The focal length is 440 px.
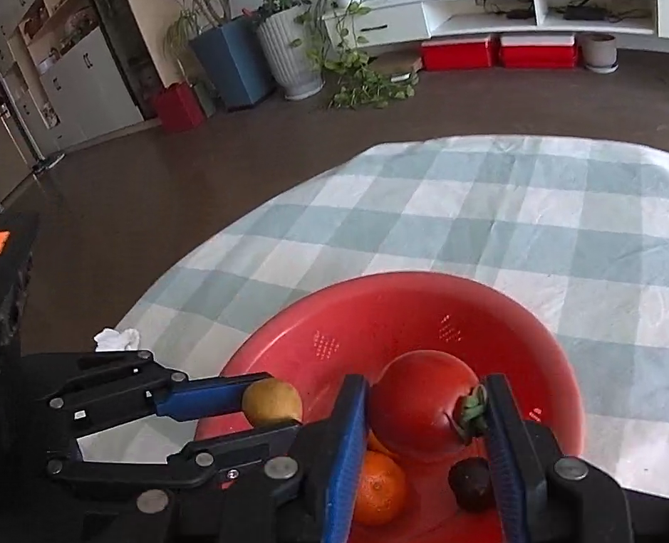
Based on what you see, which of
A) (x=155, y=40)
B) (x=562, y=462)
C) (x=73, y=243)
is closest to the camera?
(x=562, y=462)

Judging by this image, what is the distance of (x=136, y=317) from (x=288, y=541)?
1.358ft

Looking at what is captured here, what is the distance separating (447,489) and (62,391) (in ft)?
0.67

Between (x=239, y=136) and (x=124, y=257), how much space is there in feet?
2.90

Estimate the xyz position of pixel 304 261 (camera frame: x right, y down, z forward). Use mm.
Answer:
(-27, -9, 398)

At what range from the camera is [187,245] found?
1592 millimetres

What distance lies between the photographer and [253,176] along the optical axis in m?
1.77

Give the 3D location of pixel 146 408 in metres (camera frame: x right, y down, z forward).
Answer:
(-0.094, 0.064, 0.192)

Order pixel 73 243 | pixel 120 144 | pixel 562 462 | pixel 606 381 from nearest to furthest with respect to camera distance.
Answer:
pixel 562 462 → pixel 606 381 → pixel 73 243 → pixel 120 144

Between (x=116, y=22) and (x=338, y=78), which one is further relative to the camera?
(x=116, y=22)

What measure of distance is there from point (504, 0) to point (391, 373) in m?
2.15

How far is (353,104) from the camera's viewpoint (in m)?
1.94

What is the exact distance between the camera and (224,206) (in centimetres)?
168.2

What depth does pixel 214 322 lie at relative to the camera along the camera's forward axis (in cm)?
37.7

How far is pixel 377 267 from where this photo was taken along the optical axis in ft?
1.18

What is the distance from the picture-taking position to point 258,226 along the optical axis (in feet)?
1.53

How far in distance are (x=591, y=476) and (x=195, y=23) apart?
2.96m

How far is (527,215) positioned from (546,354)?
18.8 cm

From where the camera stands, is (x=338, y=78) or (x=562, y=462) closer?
(x=562, y=462)

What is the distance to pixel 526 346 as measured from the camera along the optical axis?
199 mm

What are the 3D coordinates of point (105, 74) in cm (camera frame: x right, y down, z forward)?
(-197.4, -158.6, 300.4)

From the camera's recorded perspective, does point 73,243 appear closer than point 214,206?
No

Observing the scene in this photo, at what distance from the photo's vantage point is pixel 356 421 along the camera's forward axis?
0.345ft
